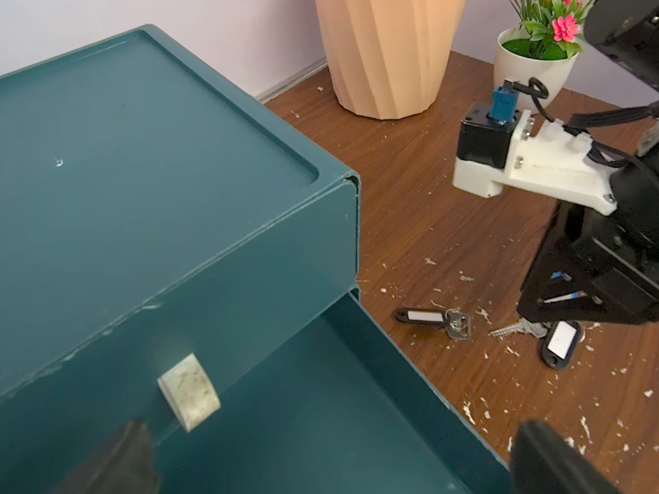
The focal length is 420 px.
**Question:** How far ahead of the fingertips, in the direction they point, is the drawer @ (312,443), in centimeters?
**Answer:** Roughly 9.1 centimeters ahead of the tips.

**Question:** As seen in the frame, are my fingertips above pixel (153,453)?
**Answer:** Yes.

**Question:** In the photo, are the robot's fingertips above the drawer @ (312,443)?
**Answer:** Yes.

